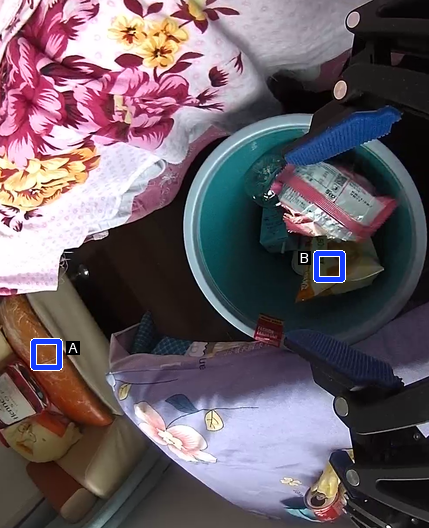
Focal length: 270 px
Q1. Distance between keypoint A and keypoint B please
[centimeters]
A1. 99.5

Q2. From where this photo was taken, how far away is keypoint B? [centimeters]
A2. 28.8

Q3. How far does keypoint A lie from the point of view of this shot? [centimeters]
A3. 82.4

